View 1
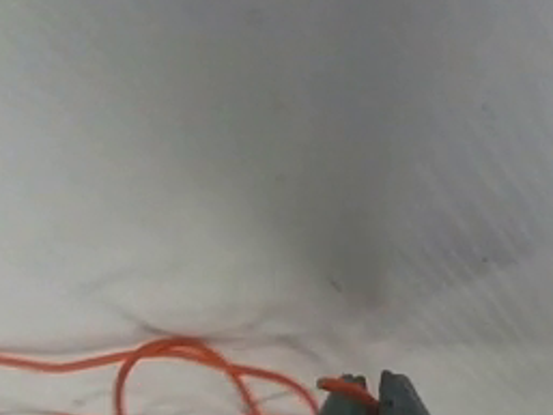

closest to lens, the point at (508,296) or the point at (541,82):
The point at (541,82).
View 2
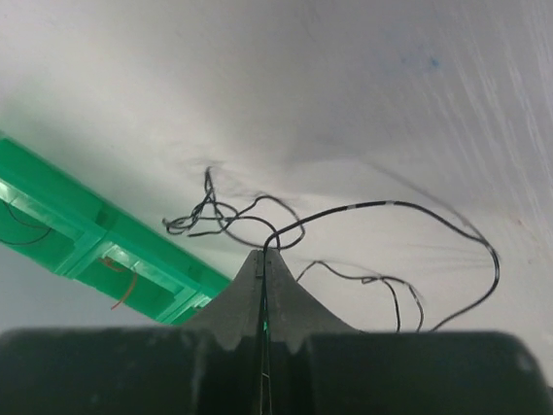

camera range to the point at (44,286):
621 millimetres.
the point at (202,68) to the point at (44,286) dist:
648 millimetres.
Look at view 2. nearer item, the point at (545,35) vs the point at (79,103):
The point at (545,35).
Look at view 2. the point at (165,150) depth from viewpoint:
187 millimetres.
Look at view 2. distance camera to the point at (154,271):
385 millimetres.
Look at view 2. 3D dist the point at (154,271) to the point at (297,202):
260 millimetres.
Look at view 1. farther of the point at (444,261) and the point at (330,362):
The point at (330,362).
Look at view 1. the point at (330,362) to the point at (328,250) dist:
33 millimetres.
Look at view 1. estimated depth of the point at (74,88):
130 millimetres.
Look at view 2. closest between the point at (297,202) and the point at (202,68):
The point at (202,68).
